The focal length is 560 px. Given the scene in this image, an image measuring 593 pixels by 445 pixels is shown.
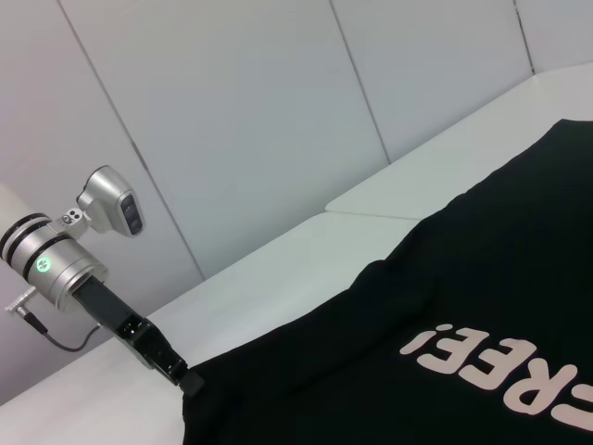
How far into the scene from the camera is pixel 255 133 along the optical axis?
906 millimetres

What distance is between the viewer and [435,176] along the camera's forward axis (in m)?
0.84

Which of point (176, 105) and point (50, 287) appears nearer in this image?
point (50, 287)

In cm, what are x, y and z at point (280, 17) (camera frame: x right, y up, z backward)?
(-3.5, 32.8, -89.8)

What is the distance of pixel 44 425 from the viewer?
610mm

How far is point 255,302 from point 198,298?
0.13 metres

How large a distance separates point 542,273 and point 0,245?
496mm

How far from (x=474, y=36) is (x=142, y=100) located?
623 mm

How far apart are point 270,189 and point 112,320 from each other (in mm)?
453

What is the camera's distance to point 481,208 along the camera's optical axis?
0.66 metres

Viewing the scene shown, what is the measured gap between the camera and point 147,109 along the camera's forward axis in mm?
836

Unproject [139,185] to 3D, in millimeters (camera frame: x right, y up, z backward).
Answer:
(-244, 56, -845)

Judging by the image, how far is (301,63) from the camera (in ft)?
3.03

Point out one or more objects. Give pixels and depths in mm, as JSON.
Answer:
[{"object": "white panelled wall", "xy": [233, 111], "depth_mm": 887}]

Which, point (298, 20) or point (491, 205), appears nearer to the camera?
point (491, 205)

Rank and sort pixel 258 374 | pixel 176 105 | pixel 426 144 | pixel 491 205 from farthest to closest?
pixel 426 144 > pixel 176 105 > pixel 491 205 > pixel 258 374

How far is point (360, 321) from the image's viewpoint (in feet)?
1.73

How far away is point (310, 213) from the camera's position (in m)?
0.96
